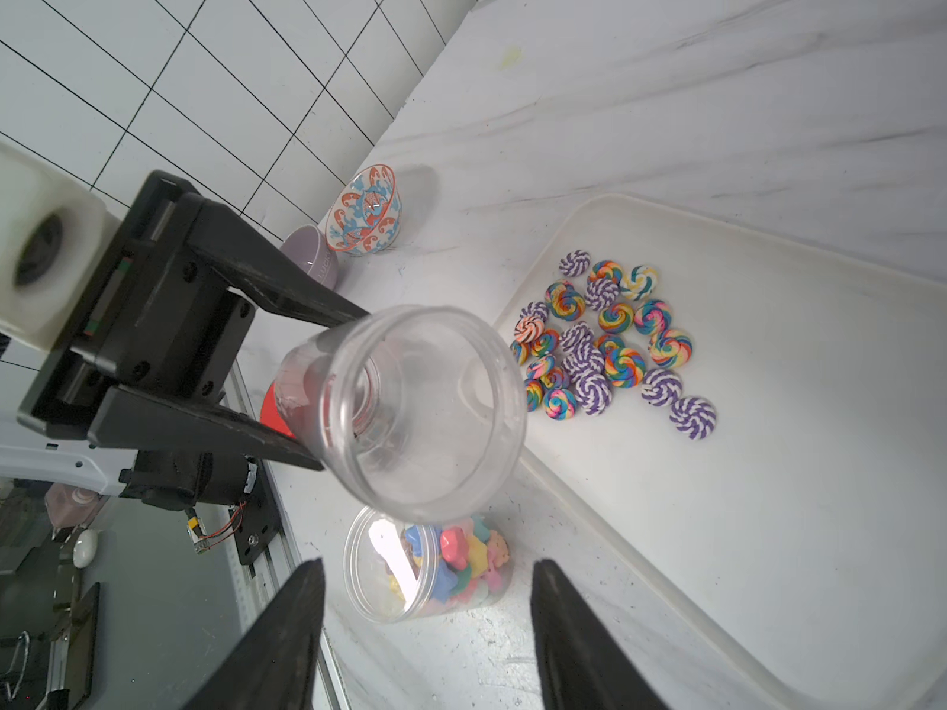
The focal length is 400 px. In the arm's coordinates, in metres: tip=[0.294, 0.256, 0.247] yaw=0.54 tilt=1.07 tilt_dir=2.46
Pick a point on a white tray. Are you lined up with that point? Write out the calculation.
White tray: at (795, 492)
Going straight down, the gripper lands at: (610, 589)
Gap right in the picture ≈ 0.111 m
Gap up in the picture ≈ 0.045 m
Picture right, in the arm's axes = (cos(yaw), sin(yaw)) = (cos(0.54), sin(0.54)) = (0.858, 0.514)
Picture up, in the arm's axes = (-sin(yaw), cos(yaw)) = (-0.514, 0.858)
Move = gap right × picture right + gap up × picture up = 0.111 × (0.858, 0.514) + 0.045 × (-0.514, 0.858) = (0.072, 0.096) m
New position = tip + move = (0.294, 0.256) + (0.072, 0.096) = (0.366, 0.352) m
Length of the move = √(0.072² + 0.096²) = 0.120 m
Lined up (within 0.02 m)? 0.120 ≥ 0.02, so no
